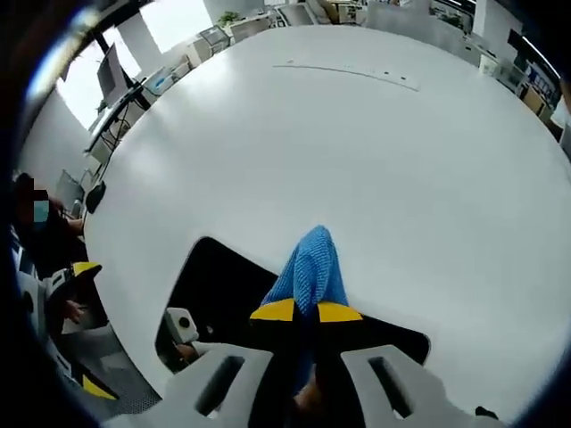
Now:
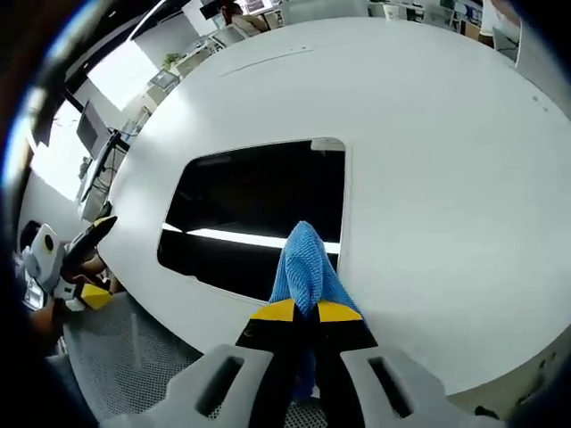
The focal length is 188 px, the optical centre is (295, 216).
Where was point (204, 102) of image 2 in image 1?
[247, 108]
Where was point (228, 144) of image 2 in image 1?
[275, 257]
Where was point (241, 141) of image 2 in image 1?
hidden
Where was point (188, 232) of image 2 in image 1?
hidden
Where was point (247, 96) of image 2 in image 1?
[320, 146]
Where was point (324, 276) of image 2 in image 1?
on the gripper
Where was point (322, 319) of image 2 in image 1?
on the gripper
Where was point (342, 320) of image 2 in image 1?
on the gripper
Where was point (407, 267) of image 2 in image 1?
out of view
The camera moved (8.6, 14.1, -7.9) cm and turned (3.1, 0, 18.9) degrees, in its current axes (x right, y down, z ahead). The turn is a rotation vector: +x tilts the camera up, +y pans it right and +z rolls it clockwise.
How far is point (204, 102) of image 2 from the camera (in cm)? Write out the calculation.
Match in image 1: (247, 108)
Lens distortion: too large to triangulate
Estimated depth: about 33.1 cm
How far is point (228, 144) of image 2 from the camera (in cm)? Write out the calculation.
Match in image 1: (275, 257)
Lens distortion: too large to triangulate
Estimated depth: about 22.7 cm
